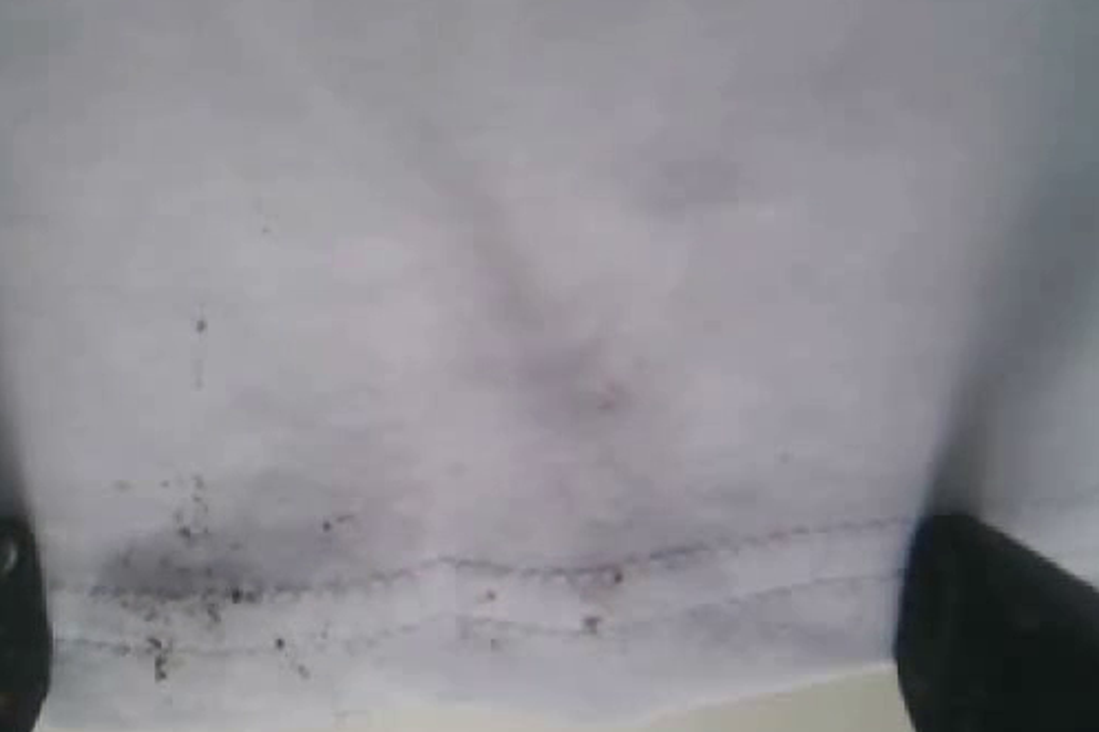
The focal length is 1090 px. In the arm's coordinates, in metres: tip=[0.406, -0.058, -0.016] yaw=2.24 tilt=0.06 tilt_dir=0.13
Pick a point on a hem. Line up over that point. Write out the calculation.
Hem: pixel (496, 593)
Going straight down, the gripper lands at: (484, 591)
Offset right in the image ≈ 0.001 m
Offset up in the image ≈ 0.000 m
Image right, in the arm's axes = (cos(yaw), sin(yaw)) = (cos(2.24), sin(2.24)) = (-0.620, 0.784)
Image up, in the arm's axes = (-sin(yaw), cos(yaw)) = (-0.784, -0.620)
Move = offset right × image right + offset up × image up = 0.001 × (-0.620, 0.784) + 0.000 × (-0.784, -0.620) = (-0.001, 0.001) m
New position = tip + move = (0.406, -0.058) + (-0.001, 0.001) = (0.405, -0.057) m
Length of the move = √((-0.001)² + 0.001²) = 0.001 m
Lined up already (within 0.02 m)? 0.001 < 0.02, so yes
